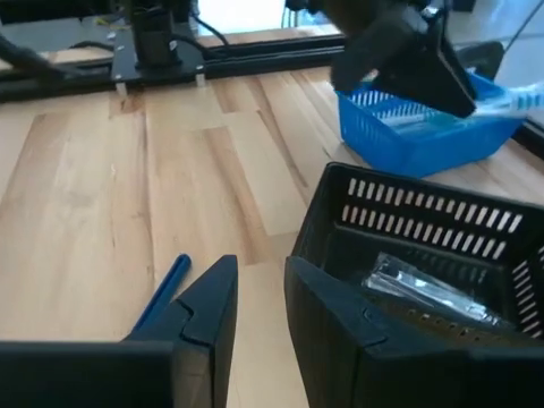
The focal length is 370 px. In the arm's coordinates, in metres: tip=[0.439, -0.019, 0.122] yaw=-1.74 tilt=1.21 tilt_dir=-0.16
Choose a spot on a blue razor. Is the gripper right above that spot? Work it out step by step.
Blue razor: at (158, 297)
Going straight down, the gripper lands: below the picture
Error right in the picture ≈ -0.067 m
Error up in the picture ≈ 0.081 m
Picture right, in the arm's axes = (cos(yaw), sin(yaw)) = (cos(-1.74), sin(-1.74)) = (-0.168, -0.986)
Picture up, in the arm's axes = (-sin(yaw), cos(yaw)) = (0.986, -0.168)
Move = error right × picture right + error up × picture up = -0.067 × (-0.168, -0.986) + 0.081 × (0.986, -0.168) = (0.091, 0.052) m
Goal = tip + move = (0.439, -0.019) + (0.091, 0.052) = (0.530, 0.033) m
Length of the move = √(0.091² + 0.052²) = 0.105 m
Lined up (within 0.02 m)? 0.105 ≥ 0.02, so no
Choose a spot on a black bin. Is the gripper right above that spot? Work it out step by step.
Black bin: at (440, 261)
Going straight down, the gripper lands: below the picture
Error right in the picture ≈ 0.140 m
Error up in the picture ≈ 0.108 m
Picture right, in the arm's axes = (cos(yaw), sin(yaw)) = (cos(-1.74), sin(-1.74)) = (-0.168, -0.986)
Picture up, in the arm's axes = (-sin(yaw), cos(yaw)) = (0.986, -0.168)
Move = error right × picture right + error up × picture up = 0.140 × (-0.168, -0.986) + 0.108 × (0.986, -0.168) = (0.083, -0.156) m
Goal = tip + move = (0.439, -0.019) + (0.083, -0.156) = (0.522, -0.175) m
Length of the move = √(0.083² + (-0.156)²) = 0.177 m
Lined up (within 0.02 m)? 0.177 ≥ 0.02, so no
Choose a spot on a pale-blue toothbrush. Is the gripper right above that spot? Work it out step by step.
Pale-blue toothbrush: at (519, 100)
Going straight down, the gripper lands: below the picture
Error right in the picture ≈ 0.223 m
Error up in the picture ≈ 0.211 m
Picture right, in the arm's axes = (cos(yaw), sin(yaw)) = (cos(-1.74), sin(-1.74)) = (-0.168, -0.986)
Picture up, in the arm's axes = (-sin(yaw), cos(yaw)) = (0.986, -0.168)
Move = error right × picture right + error up × picture up = 0.223 × (-0.168, -0.986) + 0.211 × (0.986, -0.168) = (0.171, -0.255) m
Goal = tip + move = (0.439, -0.019) + (0.171, -0.255) = (0.610, -0.274) m
Length of the move = √(0.171² + (-0.255)²) = 0.307 m
Lined up (within 0.02 m)? 0.307 ≥ 0.02, so no
